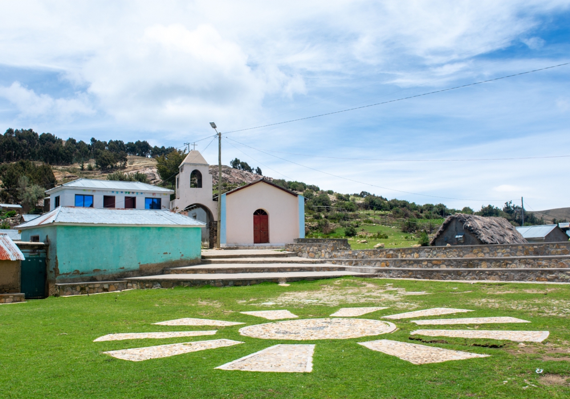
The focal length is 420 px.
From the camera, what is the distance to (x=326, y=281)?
13.9 meters

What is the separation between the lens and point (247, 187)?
28312 mm

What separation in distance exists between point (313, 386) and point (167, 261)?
46.3 feet

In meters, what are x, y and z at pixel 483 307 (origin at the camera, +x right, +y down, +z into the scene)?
(3.88, 2.11, 8.17)

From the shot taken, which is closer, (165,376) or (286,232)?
(165,376)

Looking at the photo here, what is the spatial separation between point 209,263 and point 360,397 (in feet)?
51.1

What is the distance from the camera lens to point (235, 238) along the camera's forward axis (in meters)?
27.5

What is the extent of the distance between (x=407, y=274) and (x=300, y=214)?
1561 cm

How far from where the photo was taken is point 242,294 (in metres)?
12.1

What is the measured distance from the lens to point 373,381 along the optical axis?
4098 mm

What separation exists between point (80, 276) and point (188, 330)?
919cm

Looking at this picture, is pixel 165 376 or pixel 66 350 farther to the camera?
pixel 66 350

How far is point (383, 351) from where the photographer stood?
5172 millimetres

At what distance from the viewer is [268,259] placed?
18.5 m

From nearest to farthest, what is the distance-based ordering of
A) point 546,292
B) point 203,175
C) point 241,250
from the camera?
point 546,292, point 241,250, point 203,175

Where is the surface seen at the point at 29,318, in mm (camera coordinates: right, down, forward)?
(-5435, 2539, 8875)

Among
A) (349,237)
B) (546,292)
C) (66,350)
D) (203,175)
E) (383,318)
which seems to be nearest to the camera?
(66,350)

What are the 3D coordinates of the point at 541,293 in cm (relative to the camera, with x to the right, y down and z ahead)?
(573, 211, 934)

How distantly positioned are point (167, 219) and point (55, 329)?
10.6 m

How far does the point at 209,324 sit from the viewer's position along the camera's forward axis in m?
7.68

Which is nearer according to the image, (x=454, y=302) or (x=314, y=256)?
(x=454, y=302)

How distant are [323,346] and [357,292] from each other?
20.9 ft

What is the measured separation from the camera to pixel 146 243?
16.4 meters
